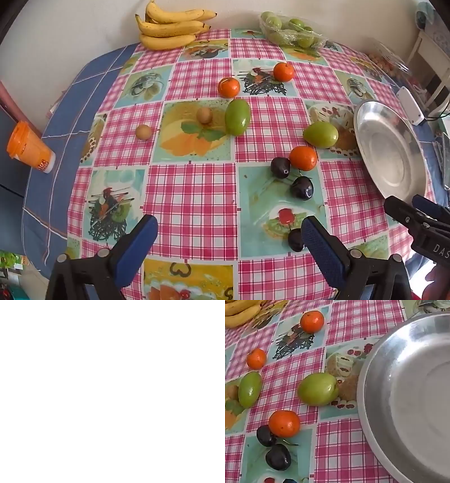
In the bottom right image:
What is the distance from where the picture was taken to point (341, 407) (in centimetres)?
23.2

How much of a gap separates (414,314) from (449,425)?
190 mm

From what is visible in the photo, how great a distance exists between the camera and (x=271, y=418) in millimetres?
222

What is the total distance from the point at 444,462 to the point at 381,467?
62mm

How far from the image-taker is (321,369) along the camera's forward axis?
27.6 cm

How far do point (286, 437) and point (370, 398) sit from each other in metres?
0.105

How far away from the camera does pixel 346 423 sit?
0.217 meters

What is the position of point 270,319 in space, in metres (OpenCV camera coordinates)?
(-0.162, -0.174, 0.430)

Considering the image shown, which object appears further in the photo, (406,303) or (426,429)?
(406,303)

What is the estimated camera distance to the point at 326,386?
0.218 metres

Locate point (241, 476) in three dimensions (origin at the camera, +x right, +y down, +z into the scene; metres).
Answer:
(-0.141, 0.108, 0.235)

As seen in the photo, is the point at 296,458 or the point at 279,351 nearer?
the point at 296,458

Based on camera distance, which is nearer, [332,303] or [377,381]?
[377,381]

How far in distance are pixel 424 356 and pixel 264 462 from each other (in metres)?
0.243

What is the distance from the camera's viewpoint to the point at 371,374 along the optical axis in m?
0.206

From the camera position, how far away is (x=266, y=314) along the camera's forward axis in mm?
469

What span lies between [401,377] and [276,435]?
160 millimetres

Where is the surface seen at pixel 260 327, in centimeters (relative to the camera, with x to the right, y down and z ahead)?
(-18.6, -15.6, 42.9)

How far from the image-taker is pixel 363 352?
0.872 feet

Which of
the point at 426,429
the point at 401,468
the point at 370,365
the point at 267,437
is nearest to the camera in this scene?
the point at 401,468

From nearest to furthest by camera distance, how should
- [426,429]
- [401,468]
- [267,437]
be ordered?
[401,468] < [426,429] < [267,437]

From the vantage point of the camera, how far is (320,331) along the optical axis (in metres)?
0.331

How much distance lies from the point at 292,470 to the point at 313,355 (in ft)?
0.556
